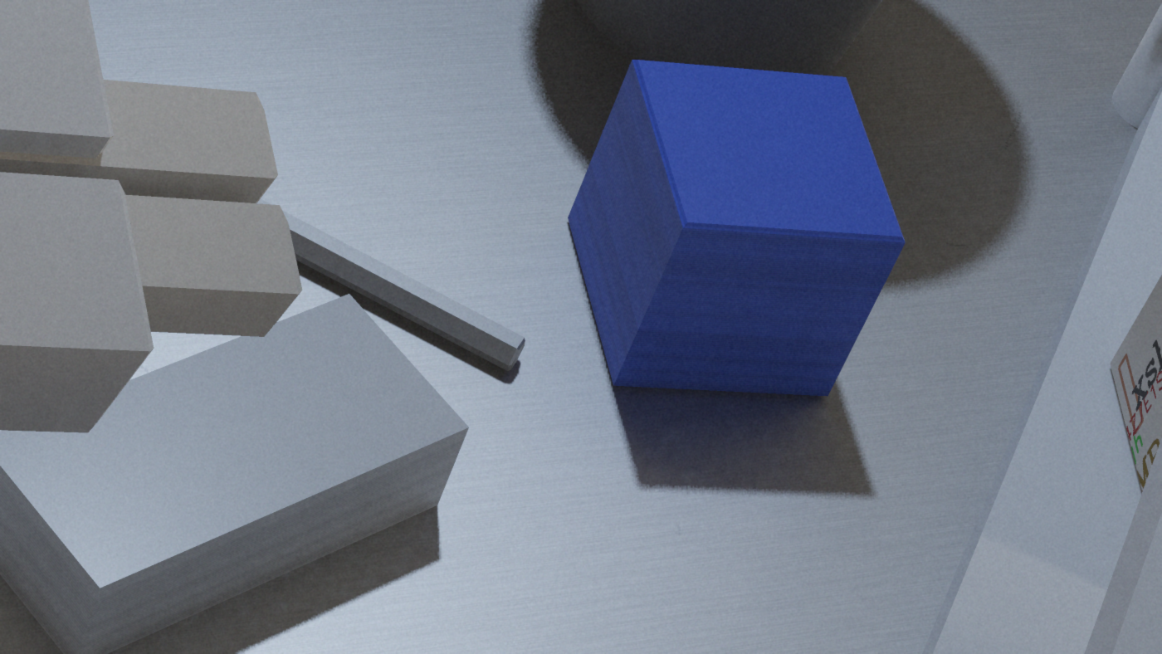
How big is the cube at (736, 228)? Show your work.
True span: about 5.8 cm
Edges: (728, 390), (744, 69)
Span in the image = sqrt((744 - 728)^2 + (390 - 69)^2) = 321 px
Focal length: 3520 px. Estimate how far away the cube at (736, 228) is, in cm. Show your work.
Depth = focal length * true span / span in the image = 3520 * 5.8 / 321 = 63.6 cm
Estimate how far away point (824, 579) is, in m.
0.617
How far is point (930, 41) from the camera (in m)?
0.733
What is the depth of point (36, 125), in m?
0.392
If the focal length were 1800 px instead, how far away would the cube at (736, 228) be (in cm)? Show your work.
Depth = focal length * true span / span in the image = 1800 * 5.8 / 321 = 32.5 cm
